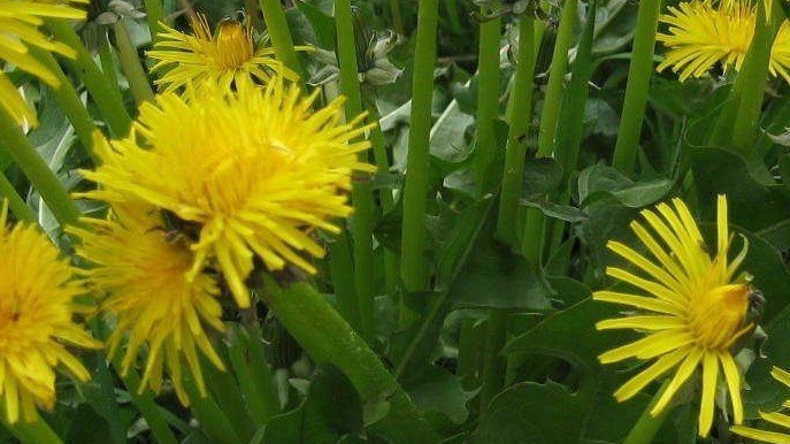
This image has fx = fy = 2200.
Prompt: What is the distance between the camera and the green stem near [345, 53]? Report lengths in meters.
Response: 0.425 m.

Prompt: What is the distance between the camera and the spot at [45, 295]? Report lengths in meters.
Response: 0.332 m.

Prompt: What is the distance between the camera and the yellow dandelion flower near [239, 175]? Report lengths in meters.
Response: 0.323 m.

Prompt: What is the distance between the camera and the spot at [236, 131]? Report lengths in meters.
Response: 0.328 m.

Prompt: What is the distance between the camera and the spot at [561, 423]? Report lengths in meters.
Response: 0.394 m.

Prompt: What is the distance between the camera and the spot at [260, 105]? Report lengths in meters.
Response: 0.334 m.

